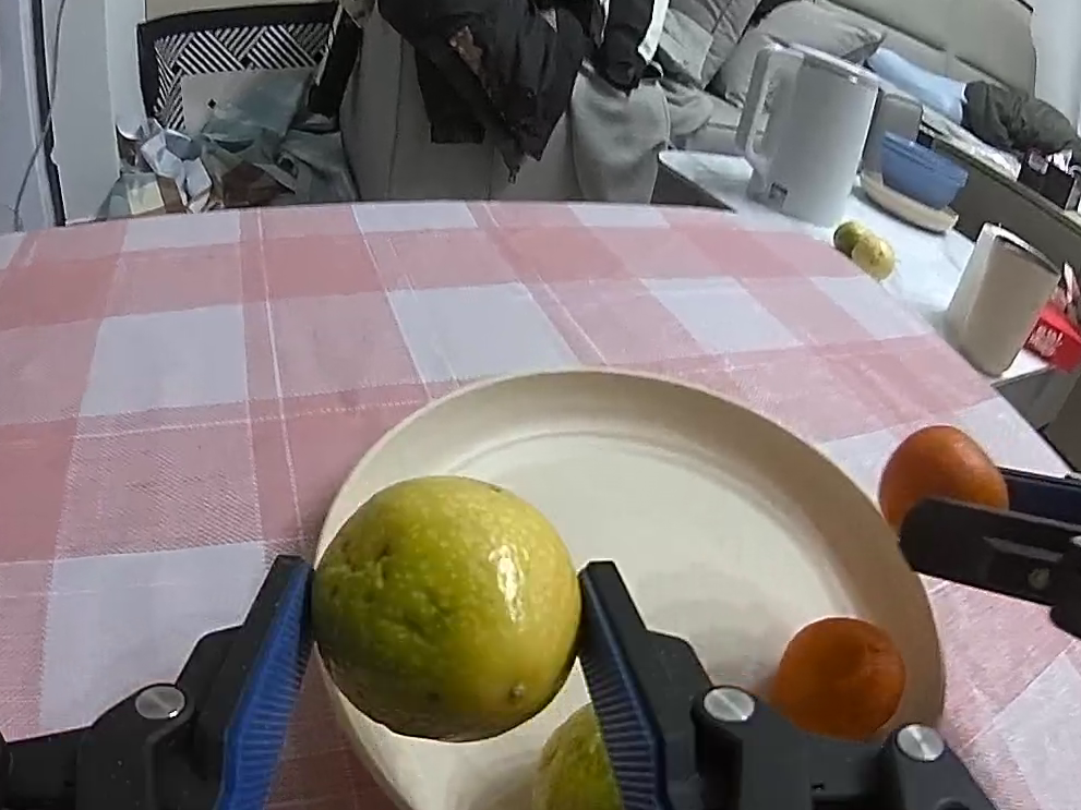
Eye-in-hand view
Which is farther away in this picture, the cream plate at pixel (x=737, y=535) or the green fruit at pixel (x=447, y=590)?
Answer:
Of the cream plate at pixel (x=737, y=535) and the green fruit at pixel (x=447, y=590), the one farther from the camera is the cream plate.
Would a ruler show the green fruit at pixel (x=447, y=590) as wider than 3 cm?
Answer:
yes
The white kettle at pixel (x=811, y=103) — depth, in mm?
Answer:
In this image, the depth of the white kettle at pixel (x=811, y=103) is roughly 788 mm.
